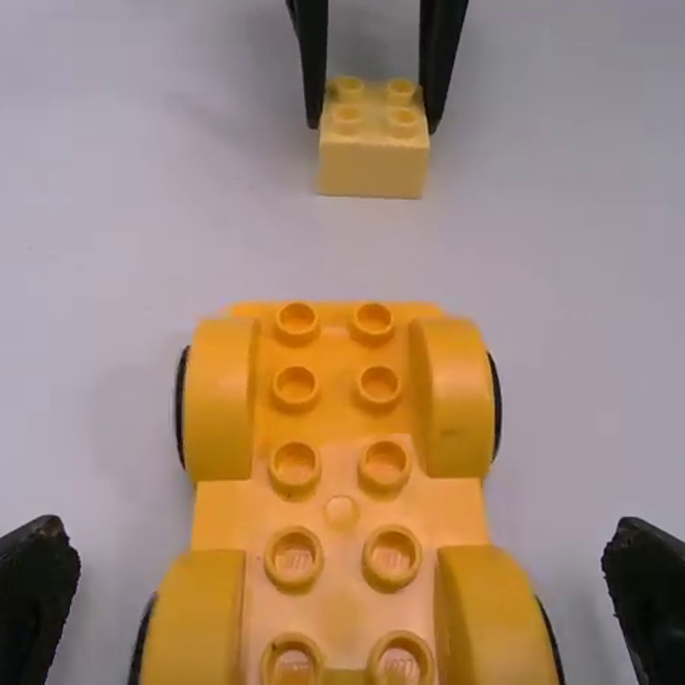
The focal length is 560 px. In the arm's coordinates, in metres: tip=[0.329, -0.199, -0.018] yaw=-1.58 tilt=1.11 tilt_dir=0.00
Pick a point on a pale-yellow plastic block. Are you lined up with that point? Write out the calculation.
Pale-yellow plastic block: pixel (374, 139)
Where the gripper would land if it went straight down: (337, 550)
Error right in the picture ≈ 0.012 m
Error up in the picture ≈ 0.117 m
Picture right, in the arm's axes = (cos(yaw), sin(yaw)) = (cos(-1.58), sin(-1.58)) = (-0.009, -1.000)
Picture up, in the arm's axes = (-sin(yaw), cos(yaw)) = (1.000, -0.009)
Move = error right · picture right + error up · picture up = 0.012 · (-0.009, -1.000) + 0.117 · (1.000, -0.009) = (0.117, -0.013) m
Goal = tip + move = (0.329, -0.199) + (0.117, -0.013) = (0.446, -0.212) m
Distance to move = √(0.117² + (-0.013)²) = 0.118 m
Lined up (within 0.02 m)? 0.118 ≥ 0.02, so no
